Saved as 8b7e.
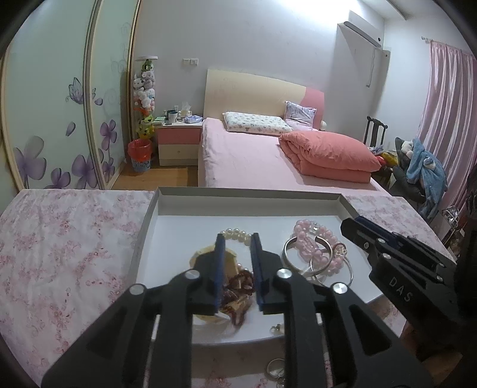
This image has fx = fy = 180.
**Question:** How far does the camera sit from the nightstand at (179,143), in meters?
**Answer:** 1.72 meters

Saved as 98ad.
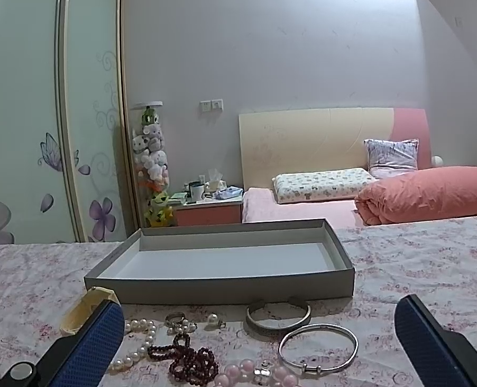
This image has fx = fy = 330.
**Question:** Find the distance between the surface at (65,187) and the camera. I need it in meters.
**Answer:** 1.61 meters

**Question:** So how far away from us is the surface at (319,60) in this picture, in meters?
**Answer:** 2.26 meters

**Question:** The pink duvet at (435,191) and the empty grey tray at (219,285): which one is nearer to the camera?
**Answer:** the empty grey tray

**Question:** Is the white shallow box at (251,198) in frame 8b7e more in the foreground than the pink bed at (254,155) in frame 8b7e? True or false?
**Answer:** true

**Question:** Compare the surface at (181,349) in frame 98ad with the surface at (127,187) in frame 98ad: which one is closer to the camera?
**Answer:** the surface at (181,349) in frame 98ad

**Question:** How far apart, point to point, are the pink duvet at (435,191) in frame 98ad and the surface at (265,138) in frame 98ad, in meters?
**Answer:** 1.37 meters

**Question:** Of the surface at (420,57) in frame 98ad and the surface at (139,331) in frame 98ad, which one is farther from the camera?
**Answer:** the surface at (420,57) in frame 98ad

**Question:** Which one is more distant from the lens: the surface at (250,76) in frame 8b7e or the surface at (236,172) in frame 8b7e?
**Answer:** the surface at (250,76) in frame 8b7e

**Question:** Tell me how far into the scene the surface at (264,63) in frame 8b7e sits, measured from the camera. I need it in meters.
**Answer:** 1.67 meters

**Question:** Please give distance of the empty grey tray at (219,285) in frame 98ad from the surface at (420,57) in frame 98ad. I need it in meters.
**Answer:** 2.67 meters

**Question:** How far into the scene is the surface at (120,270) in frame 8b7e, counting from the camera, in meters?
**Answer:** 0.17 meters

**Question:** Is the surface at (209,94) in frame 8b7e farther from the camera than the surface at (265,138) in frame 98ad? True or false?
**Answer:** false

